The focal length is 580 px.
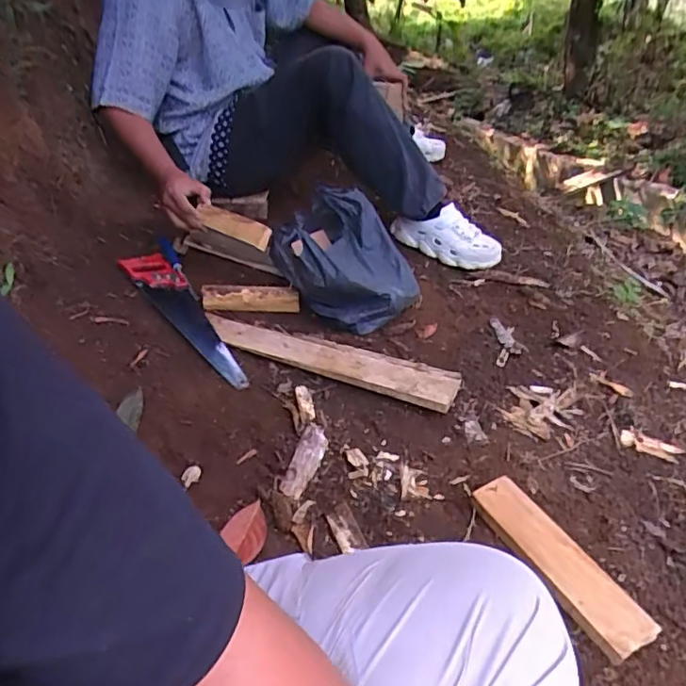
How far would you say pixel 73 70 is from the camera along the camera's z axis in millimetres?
1584

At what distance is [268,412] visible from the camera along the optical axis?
92.9 cm

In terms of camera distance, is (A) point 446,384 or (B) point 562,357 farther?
(B) point 562,357

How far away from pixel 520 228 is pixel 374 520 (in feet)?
3.735

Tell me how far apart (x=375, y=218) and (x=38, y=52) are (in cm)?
106.3

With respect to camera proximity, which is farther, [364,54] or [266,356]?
[364,54]

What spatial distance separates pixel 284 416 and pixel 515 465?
0.356 meters

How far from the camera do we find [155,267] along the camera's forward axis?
123.9 cm

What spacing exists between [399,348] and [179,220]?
52.8cm

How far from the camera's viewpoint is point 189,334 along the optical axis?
108.3 centimetres

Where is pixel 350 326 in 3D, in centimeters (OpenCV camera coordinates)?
(1.4, -3.2, 111.1)

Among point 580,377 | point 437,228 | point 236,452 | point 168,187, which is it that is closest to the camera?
point 236,452

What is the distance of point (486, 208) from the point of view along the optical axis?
168.1 centimetres

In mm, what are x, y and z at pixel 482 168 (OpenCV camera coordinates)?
(503, -628, 2079)

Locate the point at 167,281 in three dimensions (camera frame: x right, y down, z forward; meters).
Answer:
(-0.367, -0.129, 1.208)

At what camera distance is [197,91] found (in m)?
1.341

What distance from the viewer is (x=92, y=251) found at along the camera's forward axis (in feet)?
4.202

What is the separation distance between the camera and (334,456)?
33.41 inches

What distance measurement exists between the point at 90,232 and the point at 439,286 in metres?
0.796

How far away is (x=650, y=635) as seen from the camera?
2.014 ft

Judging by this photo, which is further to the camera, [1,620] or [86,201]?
[86,201]

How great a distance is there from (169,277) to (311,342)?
0.369 m

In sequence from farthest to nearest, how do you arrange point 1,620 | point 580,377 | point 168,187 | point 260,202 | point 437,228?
point 260,202 > point 437,228 > point 168,187 > point 580,377 > point 1,620
